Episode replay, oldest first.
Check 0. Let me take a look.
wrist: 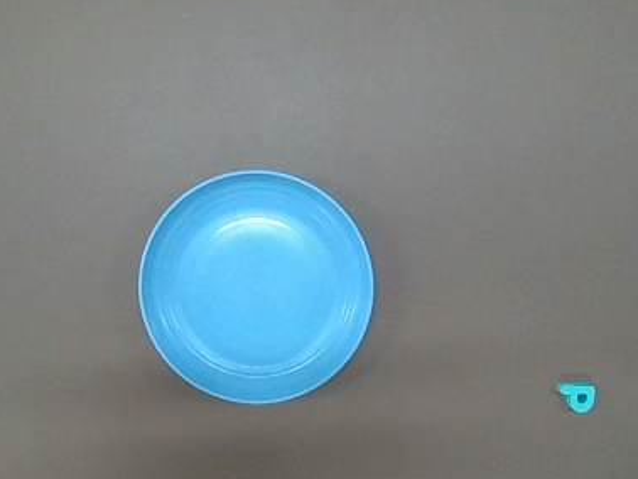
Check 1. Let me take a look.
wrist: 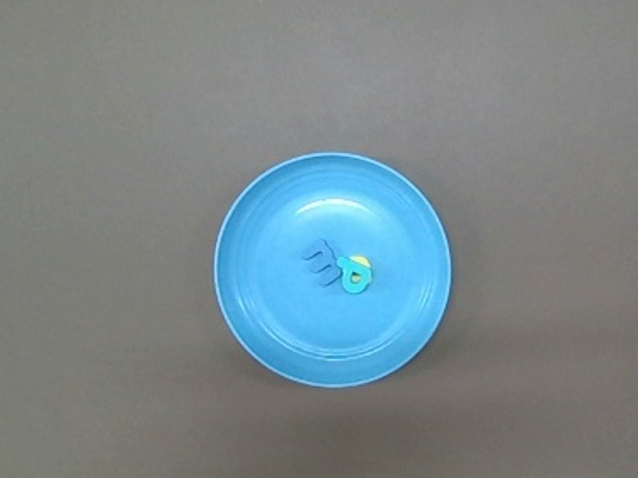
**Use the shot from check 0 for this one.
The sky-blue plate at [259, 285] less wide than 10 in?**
Yes

